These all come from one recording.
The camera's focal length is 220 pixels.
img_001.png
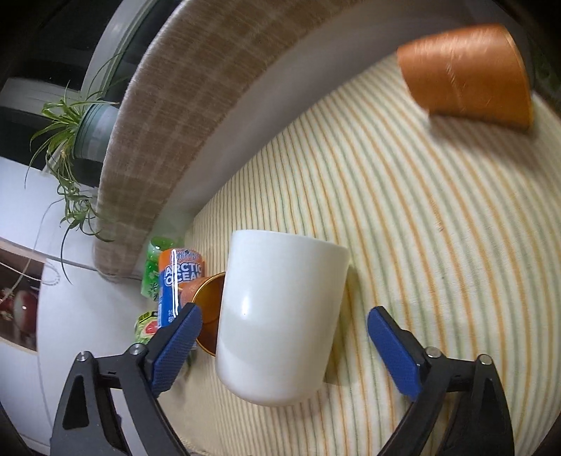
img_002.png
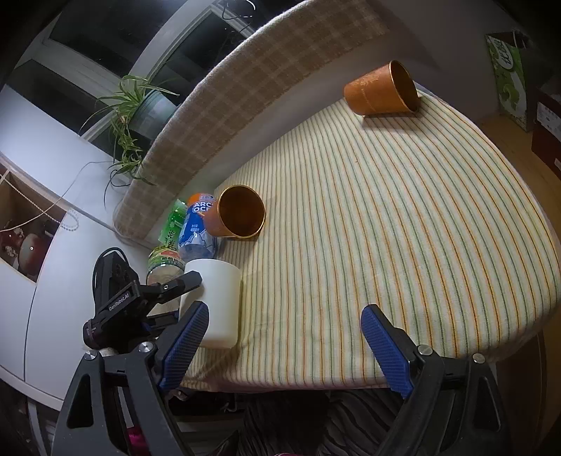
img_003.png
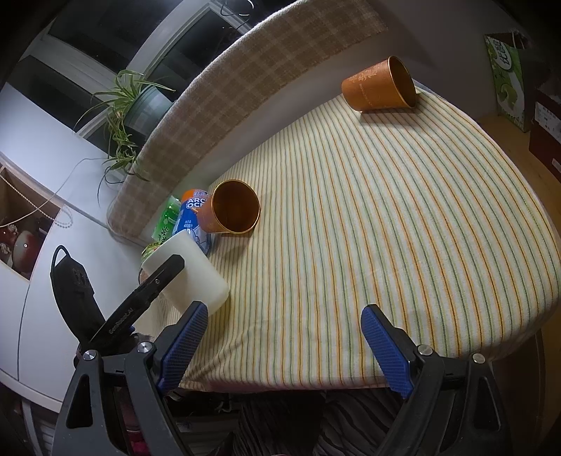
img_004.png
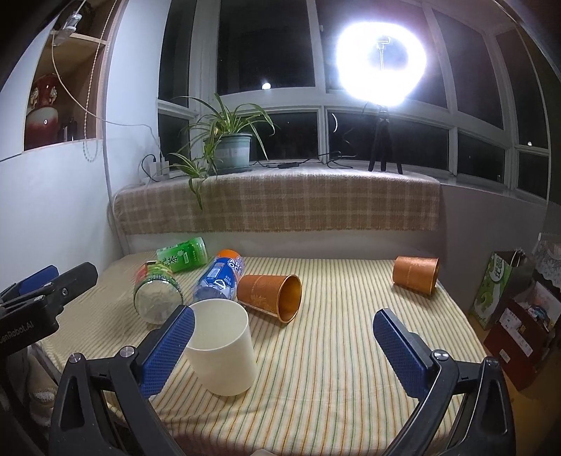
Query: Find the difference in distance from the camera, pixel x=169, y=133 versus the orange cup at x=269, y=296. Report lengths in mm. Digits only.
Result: 608
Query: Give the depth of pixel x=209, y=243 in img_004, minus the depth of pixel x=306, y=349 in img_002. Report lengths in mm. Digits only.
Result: 371
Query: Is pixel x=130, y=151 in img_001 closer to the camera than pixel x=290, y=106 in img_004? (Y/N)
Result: Y
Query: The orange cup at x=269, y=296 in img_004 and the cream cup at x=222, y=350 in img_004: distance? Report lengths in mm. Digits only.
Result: 135
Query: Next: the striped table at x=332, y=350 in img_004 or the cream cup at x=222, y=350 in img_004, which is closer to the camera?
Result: cream cup
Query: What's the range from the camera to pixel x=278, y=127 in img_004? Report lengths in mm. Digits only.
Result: 1134
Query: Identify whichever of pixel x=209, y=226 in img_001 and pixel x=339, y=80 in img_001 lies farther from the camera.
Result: pixel x=209, y=226 in img_001
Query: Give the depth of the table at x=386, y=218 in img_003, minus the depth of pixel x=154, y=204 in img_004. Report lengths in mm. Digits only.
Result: -345
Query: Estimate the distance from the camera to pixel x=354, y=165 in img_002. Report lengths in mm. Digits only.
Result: 237
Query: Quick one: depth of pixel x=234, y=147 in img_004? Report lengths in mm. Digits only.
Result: 573
